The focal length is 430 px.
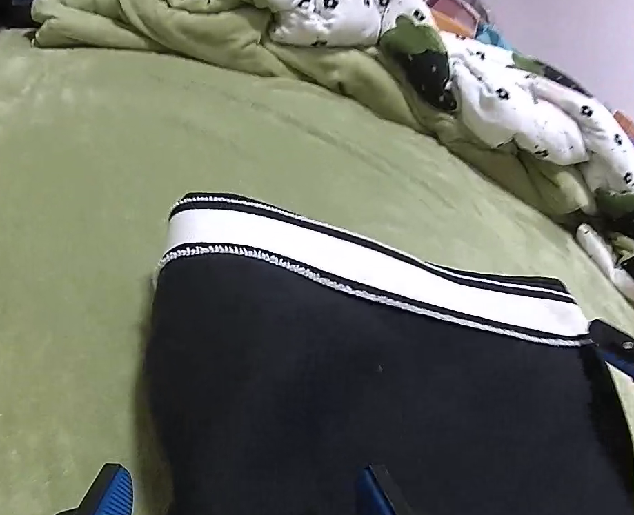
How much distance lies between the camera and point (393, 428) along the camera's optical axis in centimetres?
17.3

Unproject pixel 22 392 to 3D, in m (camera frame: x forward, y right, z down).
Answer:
(0.159, -0.140, 0.058)

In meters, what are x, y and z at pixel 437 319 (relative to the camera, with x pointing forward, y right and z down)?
(0.236, 0.070, 0.033)

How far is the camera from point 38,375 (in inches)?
6.68

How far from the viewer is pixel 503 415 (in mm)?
206

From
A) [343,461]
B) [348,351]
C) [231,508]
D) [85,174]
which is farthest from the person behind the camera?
[85,174]

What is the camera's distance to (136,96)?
0.473 metres

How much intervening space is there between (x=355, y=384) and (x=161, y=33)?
681 millimetres

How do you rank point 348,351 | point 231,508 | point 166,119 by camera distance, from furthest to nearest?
point 166,119 > point 348,351 > point 231,508

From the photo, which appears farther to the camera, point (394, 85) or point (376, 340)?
point (394, 85)

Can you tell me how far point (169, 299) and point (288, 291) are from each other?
2.17 inches

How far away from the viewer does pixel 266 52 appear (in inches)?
27.37

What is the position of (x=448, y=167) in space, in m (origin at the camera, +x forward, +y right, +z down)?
(0.701, 0.226, -0.162)

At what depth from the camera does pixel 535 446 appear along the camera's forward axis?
198mm

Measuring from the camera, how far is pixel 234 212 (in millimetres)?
228

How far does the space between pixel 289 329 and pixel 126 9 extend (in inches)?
27.14

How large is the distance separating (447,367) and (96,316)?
194mm

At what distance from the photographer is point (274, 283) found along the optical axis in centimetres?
19.8

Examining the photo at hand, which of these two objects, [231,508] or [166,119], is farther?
[166,119]

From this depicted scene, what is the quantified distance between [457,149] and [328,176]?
0.450 m

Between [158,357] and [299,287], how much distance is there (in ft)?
0.242

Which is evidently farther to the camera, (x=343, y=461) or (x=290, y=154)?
(x=290, y=154)

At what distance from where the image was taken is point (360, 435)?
163mm
